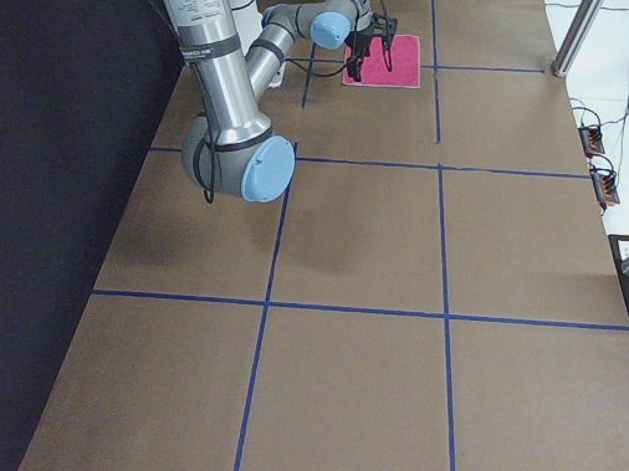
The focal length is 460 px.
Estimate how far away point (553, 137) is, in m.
1.298
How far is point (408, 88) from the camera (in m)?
1.404
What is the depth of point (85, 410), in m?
0.898
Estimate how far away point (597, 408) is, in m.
0.900
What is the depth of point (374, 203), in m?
1.171
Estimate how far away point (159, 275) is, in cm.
105.9
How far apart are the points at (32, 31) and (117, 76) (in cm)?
35.3
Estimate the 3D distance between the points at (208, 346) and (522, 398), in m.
0.650
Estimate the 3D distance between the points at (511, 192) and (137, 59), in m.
1.128
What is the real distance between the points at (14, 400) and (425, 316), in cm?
88.6
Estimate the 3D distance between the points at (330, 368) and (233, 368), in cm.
19.9
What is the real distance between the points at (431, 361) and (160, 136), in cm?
92.8
